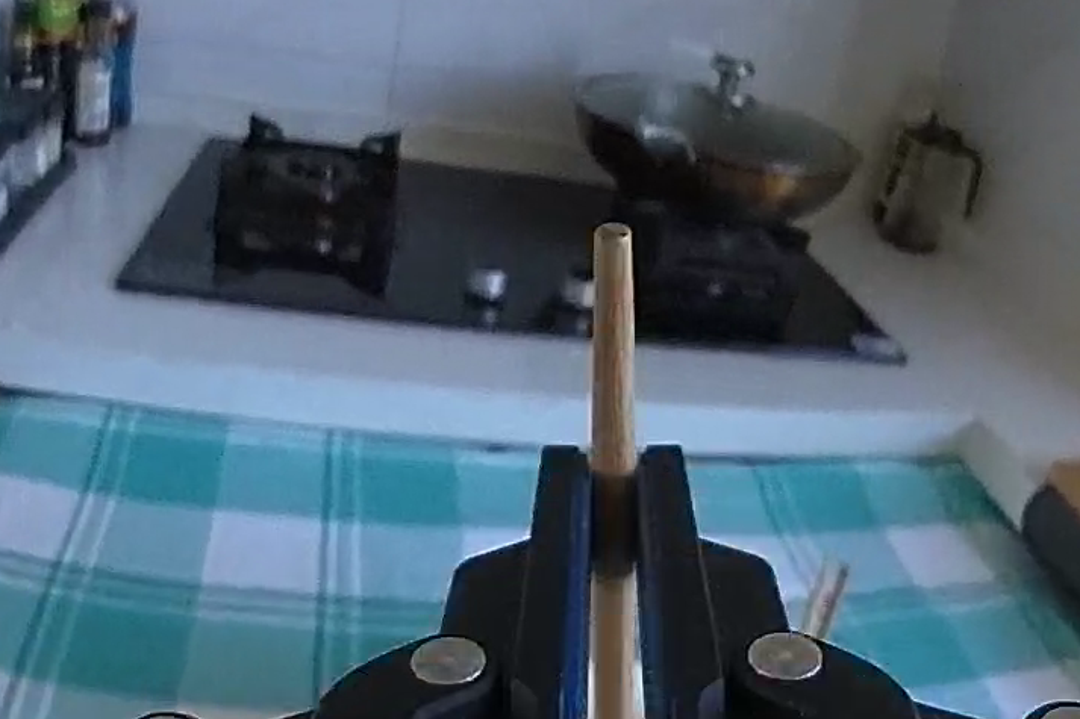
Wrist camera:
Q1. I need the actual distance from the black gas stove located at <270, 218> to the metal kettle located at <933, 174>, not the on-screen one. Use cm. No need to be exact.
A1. 87 cm

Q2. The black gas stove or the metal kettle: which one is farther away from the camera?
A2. the metal kettle

